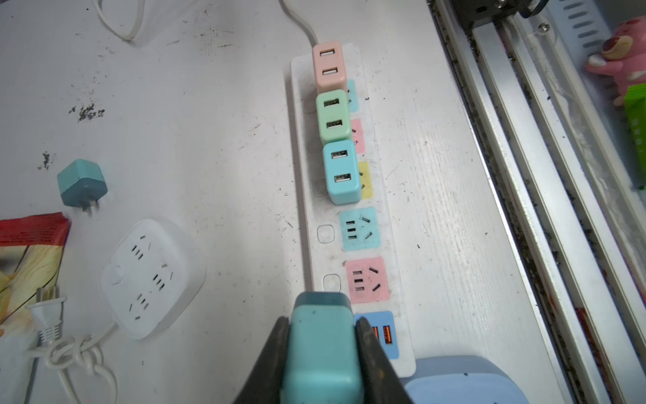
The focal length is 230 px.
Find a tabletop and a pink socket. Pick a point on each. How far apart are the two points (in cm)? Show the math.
Tabletop: pixel (209, 140), depth ~ 29.0 cm
Pink socket: pixel (367, 279), depth ~ 19.8 cm
Offset across the image ~ 22.7 cm
Depth offset = 29.0 - 19.8 = 9.2 cm
Straight-line distance = sqrt(offset across the image**2 + depth offset**2) = sqrt(22.7**2 + 9.2**2) = 24.5 cm
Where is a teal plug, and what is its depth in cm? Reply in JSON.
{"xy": [320, 352], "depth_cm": 7.5}
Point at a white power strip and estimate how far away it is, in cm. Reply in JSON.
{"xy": [365, 254], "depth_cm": 20.3}
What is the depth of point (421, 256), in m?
0.222
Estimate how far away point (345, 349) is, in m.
0.077
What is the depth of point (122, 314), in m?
0.238
